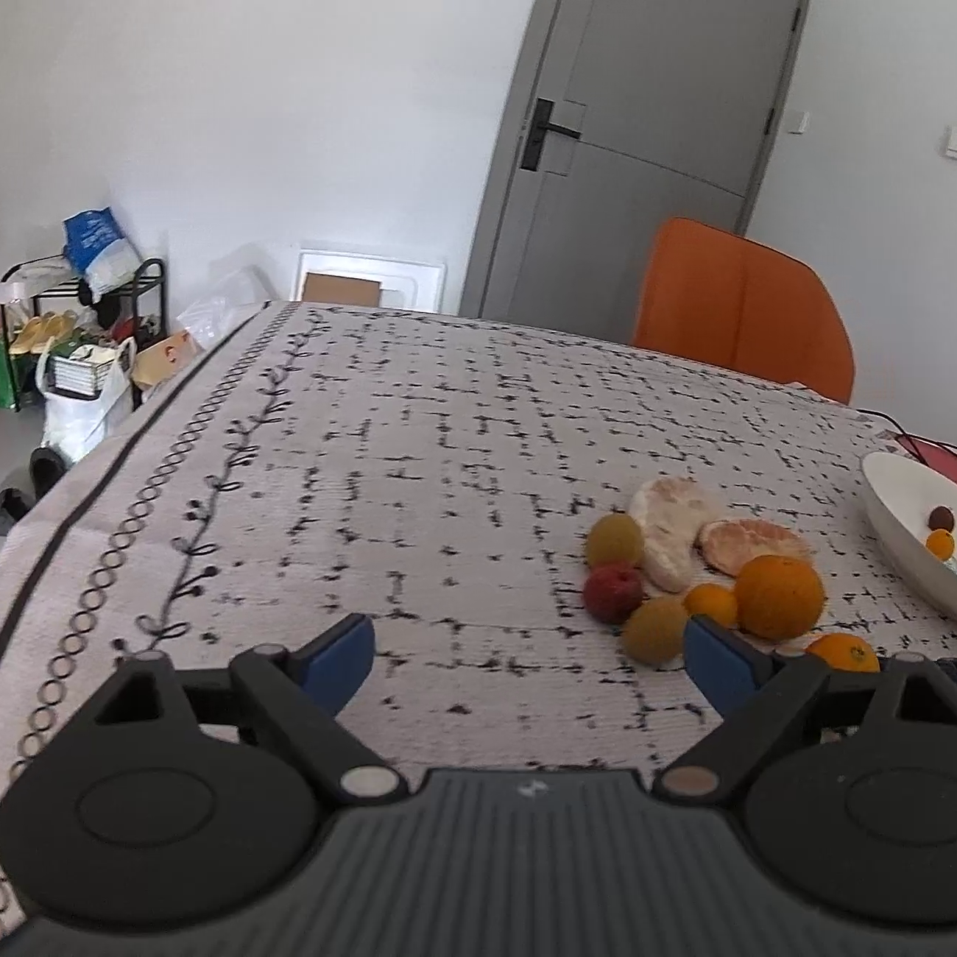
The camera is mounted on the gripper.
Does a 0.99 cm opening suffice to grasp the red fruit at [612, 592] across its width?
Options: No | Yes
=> No
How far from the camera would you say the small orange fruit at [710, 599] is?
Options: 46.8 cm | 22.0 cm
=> 22.0 cm
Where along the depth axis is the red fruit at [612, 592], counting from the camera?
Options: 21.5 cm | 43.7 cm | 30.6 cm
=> 21.5 cm
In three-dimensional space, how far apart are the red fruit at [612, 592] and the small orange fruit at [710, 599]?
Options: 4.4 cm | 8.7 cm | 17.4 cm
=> 4.4 cm
